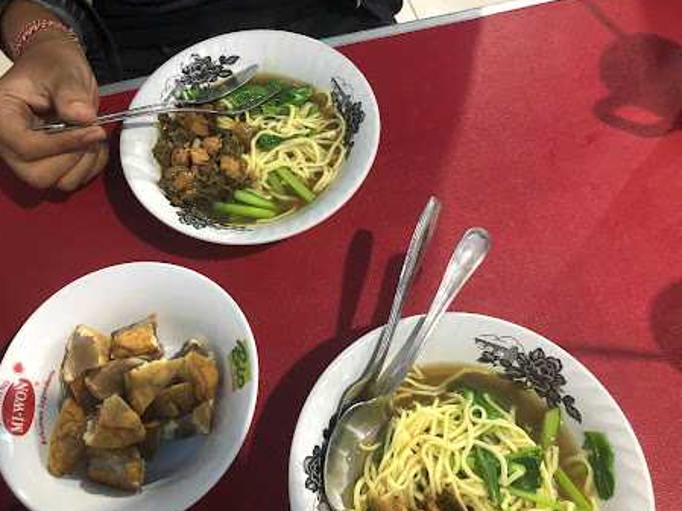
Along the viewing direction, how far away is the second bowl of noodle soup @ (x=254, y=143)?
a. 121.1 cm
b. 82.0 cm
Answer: b.
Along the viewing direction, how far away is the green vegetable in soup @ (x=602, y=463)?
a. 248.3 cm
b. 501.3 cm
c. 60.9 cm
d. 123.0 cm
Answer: c.
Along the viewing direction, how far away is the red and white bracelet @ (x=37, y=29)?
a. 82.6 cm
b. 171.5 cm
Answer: a.
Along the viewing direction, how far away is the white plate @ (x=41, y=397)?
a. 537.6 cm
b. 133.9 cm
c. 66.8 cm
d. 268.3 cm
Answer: c.
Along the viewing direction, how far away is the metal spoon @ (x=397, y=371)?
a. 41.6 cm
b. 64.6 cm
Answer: b.
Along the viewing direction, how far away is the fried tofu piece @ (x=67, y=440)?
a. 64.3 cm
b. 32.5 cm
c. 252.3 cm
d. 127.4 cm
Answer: a.
